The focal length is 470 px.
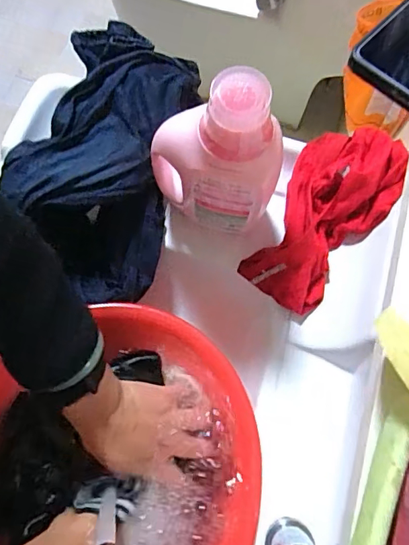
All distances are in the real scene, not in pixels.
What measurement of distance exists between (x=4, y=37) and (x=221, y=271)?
1.223 m

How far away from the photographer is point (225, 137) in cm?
34.2

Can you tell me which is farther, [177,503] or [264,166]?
[177,503]

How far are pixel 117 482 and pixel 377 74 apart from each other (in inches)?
18.27

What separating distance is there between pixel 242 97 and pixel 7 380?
429 mm

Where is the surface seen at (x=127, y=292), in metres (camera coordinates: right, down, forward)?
(-0.086, 0.019, 0.540)

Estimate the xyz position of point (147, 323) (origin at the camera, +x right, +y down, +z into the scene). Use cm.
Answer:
(-6.4, 5.3, 54.4)

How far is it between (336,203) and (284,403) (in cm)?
22.7

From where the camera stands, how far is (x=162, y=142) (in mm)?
410

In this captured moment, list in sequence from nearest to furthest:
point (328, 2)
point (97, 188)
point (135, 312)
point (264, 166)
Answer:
point (264, 166)
point (97, 188)
point (135, 312)
point (328, 2)

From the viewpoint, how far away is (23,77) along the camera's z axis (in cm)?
136.7

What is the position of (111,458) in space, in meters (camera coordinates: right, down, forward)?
(-0.091, 0.179, 0.499)

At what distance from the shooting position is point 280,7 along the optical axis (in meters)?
0.940

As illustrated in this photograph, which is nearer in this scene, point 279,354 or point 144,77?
point 144,77

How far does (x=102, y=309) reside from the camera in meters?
0.535

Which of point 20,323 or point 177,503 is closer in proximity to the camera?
point 20,323

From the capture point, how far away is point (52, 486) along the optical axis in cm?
53.3

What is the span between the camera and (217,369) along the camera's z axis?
0.535m

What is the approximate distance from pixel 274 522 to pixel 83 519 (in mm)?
188

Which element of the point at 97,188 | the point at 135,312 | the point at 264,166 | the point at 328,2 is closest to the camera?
the point at 264,166

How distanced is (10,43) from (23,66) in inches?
2.99

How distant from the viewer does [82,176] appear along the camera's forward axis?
470mm

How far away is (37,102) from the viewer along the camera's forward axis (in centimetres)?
56.6
